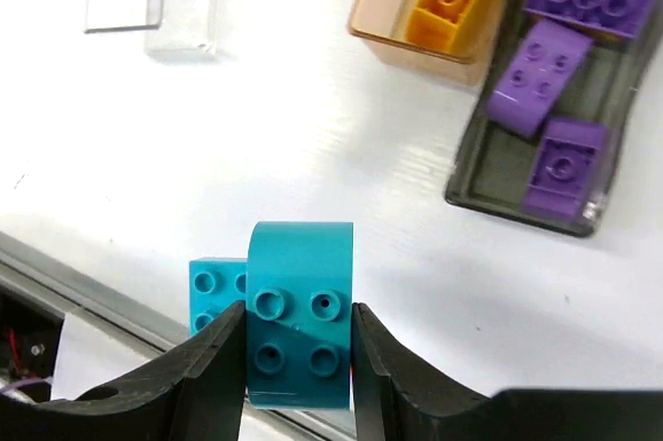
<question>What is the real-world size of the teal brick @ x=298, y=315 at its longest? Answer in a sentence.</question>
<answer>It comes to about 0.056 metres.</answer>
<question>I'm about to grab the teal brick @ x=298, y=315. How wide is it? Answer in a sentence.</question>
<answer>I'd put it at 0.030 metres.</answer>
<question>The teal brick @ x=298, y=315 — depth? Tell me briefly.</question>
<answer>Looks like 0.130 metres.</answer>
